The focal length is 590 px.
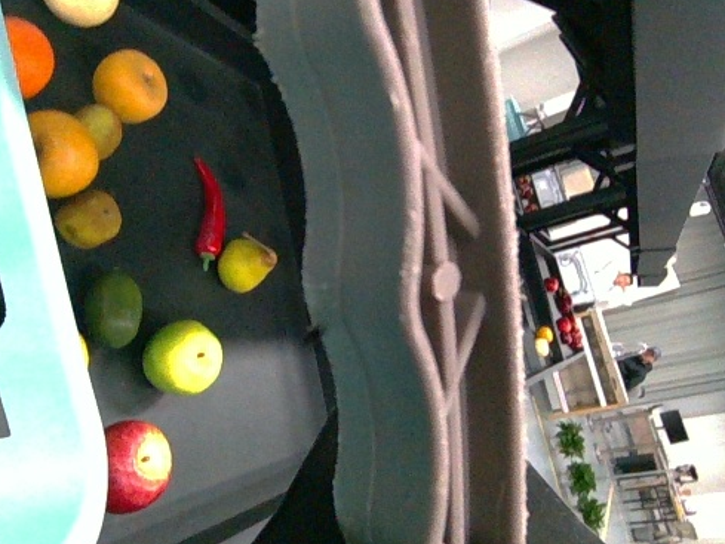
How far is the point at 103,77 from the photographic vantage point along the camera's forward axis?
0.644 metres

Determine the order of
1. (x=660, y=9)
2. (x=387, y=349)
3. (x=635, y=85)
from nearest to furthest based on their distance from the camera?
(x=387, y=349), (x=660, y=9), (x=635, y=85)

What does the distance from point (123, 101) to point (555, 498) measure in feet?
2.235

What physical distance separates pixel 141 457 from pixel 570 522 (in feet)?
1.697

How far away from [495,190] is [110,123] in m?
0.649

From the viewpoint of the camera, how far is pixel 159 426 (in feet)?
2.048

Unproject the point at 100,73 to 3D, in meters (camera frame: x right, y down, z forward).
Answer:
(-0.295, -0.223, 0.647)

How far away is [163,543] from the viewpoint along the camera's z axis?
590 millimetres

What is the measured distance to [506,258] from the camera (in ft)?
0.221

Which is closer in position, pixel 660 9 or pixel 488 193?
pixel 488 193

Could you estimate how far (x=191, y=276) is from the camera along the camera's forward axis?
73.8 cm

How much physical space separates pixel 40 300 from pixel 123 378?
0.434 metres

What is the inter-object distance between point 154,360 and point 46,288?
1.413 ft

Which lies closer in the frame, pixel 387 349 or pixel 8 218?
pixel 387 349

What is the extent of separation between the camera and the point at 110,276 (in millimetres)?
576

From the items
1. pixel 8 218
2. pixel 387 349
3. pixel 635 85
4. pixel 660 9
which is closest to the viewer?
pixel 387 349

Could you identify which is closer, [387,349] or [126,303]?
[387,349]

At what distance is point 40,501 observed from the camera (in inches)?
8.15

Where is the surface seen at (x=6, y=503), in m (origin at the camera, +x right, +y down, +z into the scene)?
(-0.128, 0.083, 0.209)

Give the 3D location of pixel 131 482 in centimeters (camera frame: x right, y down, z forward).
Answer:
(-20.1, 18.3, 50.9)

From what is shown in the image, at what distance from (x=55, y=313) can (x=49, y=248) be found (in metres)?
0.023

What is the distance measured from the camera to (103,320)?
557mm

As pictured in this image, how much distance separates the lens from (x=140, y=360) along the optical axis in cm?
62.6
